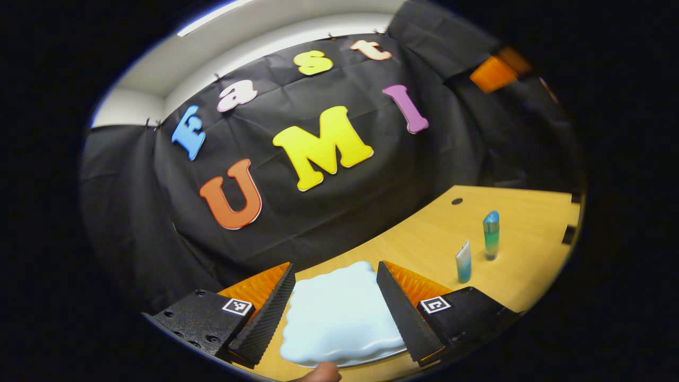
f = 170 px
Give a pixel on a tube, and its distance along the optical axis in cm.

x=463, y=262, 22.4 cm

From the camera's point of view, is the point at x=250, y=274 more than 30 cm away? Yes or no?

Yes

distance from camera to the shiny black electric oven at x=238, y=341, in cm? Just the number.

Not visible

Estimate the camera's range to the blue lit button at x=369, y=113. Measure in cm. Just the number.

No blue lit button in view

